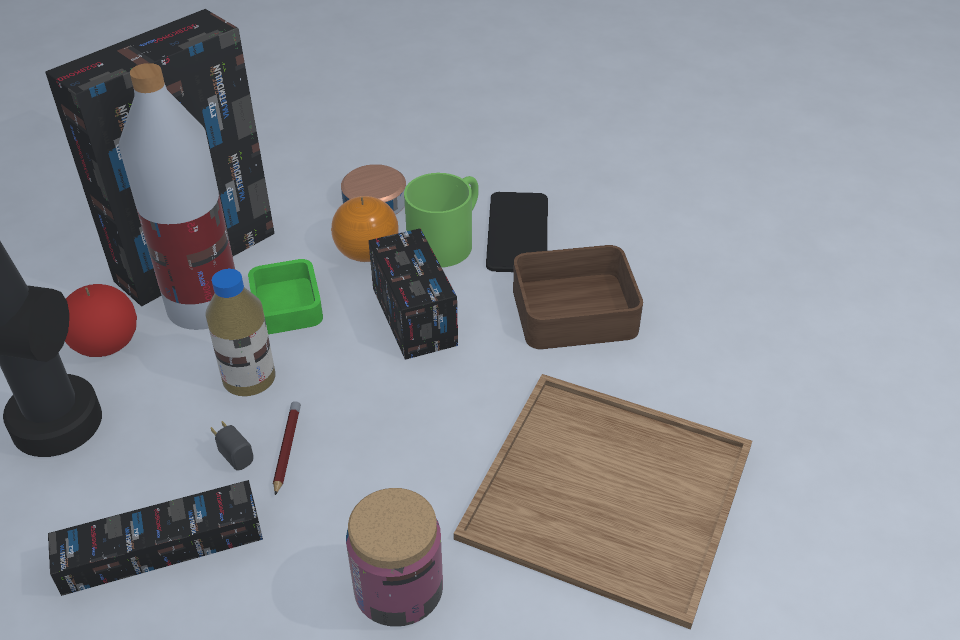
nearer the camera, the tray at (609, 498) or the mug at (443, 225):
the tray
the bottle at (175, 197) distance from viewpoint:
106.4 centimeters
line length the surface at (641, 492) to the surface at (198, 242):
53.7 centimeters
the surface at (198, 242)/the phone at (515, 228) farther from lens:
the phone at (515, 228)
the surface at (424, 354) vs the surface at (619, 578) nearer camera:
the surface at (619, 578)
the bottle at (175, 197)–the mug at (443, 225) distance:
31.7 centimeters
